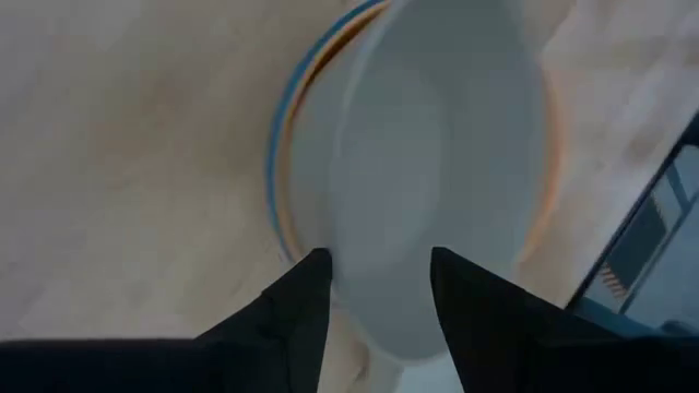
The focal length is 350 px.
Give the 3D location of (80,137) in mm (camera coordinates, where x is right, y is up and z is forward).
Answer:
(-134, 31, 173)

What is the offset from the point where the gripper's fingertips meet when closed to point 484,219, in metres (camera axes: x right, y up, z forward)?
(0.069, 0.007, 0.101)

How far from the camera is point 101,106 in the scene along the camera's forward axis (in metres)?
0.173

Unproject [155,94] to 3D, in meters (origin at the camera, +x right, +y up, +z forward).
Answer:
(-0.102, 0.055, 0.182)

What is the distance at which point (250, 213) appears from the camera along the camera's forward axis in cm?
21.8

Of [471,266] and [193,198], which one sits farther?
[193,198]

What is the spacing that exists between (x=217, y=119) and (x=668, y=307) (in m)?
2.561

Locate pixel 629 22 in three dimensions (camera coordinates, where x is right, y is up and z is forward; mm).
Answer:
(263, 168, 331)

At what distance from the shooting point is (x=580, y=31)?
306mm

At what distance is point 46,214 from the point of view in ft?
0.570

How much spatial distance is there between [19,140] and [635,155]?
0.519 m

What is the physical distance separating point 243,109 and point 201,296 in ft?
0.381

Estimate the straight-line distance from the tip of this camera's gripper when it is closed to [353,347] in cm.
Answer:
19.4

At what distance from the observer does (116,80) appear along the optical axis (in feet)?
0.569

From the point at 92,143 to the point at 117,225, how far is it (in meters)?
0.044

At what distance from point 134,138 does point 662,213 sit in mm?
2380

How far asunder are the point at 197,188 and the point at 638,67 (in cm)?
42.7

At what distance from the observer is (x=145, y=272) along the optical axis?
0.200 meters

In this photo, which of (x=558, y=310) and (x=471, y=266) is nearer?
(x=558, y=310)

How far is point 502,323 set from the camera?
66 mm

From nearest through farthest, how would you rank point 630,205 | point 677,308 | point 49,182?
1. point 49,182
2. point 630,205
3. point 677,308

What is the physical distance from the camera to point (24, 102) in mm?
161

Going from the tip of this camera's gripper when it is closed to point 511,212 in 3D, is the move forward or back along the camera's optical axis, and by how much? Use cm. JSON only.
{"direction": "forward", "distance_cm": 9.3}

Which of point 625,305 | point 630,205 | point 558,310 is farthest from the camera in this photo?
point 625,305

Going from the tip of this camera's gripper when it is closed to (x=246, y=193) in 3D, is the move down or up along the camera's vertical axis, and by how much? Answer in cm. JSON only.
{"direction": "up", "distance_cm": 2.3}

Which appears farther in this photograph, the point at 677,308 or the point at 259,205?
the point at 677,308

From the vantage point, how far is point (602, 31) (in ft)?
1.042
